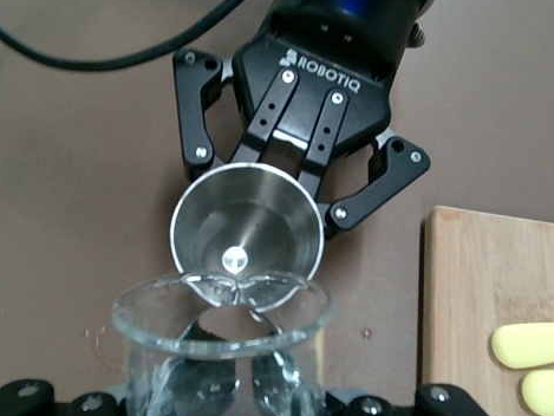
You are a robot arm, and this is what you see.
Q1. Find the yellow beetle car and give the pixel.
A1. No yellow beetle car visible

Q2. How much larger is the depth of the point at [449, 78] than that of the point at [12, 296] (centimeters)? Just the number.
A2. 8.4

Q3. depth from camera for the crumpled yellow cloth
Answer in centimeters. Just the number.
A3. Not in this picture

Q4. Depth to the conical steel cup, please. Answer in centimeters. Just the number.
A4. 18.8

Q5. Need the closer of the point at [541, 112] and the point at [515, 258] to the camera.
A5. point at [515, 258]

